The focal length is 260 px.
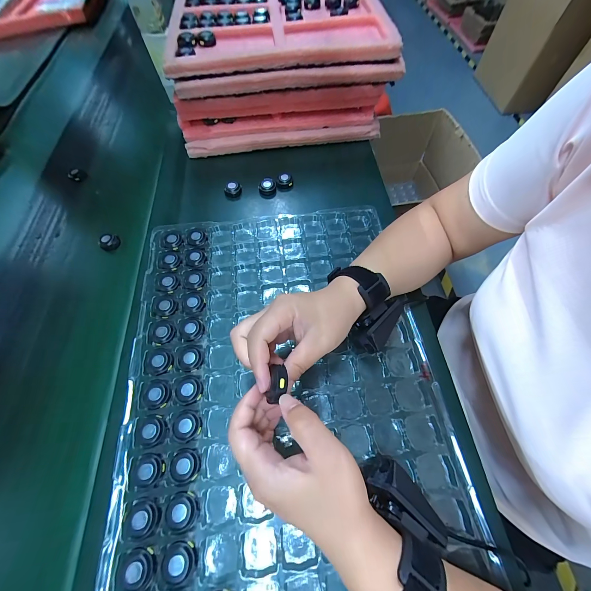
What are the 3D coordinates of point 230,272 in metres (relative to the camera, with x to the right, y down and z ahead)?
(-0.096, -0.034, 0.387)

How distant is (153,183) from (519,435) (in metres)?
0.629

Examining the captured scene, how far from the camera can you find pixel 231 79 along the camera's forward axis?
42.2 centimetres

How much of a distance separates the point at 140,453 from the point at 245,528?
12.9 cm

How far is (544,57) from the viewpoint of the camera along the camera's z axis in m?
1.489

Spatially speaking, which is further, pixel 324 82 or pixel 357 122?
pixel 357 122

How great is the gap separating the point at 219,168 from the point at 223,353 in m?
0.382

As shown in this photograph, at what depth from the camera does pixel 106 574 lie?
23.1 cm

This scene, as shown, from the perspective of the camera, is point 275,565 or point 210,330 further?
point 210,330

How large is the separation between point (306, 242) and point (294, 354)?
0.727 ft

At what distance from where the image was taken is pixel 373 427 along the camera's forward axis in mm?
287

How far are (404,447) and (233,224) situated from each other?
37.7cm

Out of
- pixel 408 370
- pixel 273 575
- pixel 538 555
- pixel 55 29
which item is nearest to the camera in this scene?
pixel 273 575

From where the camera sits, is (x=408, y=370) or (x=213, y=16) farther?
(x=213, y=16)

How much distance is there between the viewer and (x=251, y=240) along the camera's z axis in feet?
1.321

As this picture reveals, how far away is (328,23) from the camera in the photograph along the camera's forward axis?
0.461m

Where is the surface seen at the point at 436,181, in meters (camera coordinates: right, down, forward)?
(0.577, -0.468, 1.072)

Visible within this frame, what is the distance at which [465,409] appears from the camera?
33.0 centimetres

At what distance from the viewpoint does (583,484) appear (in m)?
0.189

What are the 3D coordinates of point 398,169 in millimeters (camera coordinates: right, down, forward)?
(411, -499, 1037)

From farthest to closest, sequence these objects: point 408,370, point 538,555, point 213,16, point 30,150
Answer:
point 30,150 > point 213,16 > point 538,555 > point 408,370

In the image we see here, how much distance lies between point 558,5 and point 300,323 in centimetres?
270.7

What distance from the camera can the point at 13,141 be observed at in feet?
2.084
